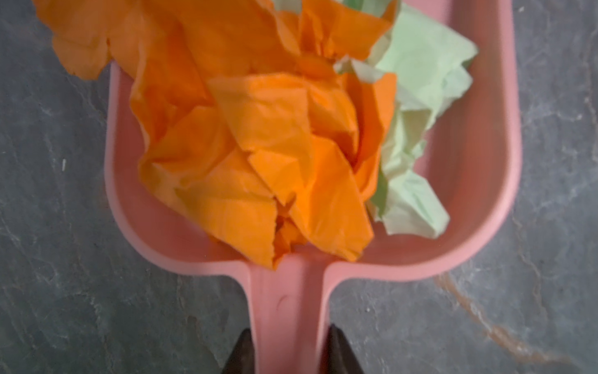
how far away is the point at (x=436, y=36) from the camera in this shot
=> 0.092 m
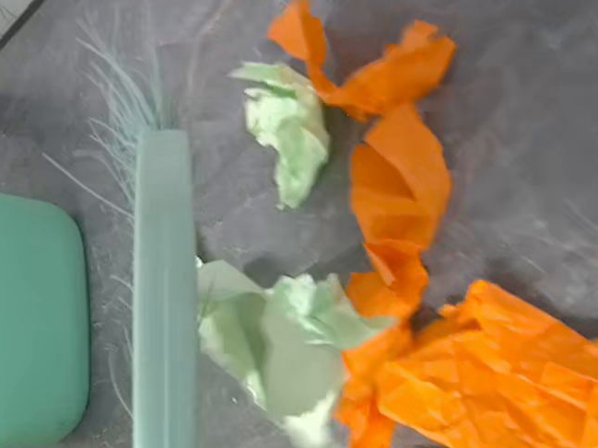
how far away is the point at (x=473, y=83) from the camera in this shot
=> 0.273 m
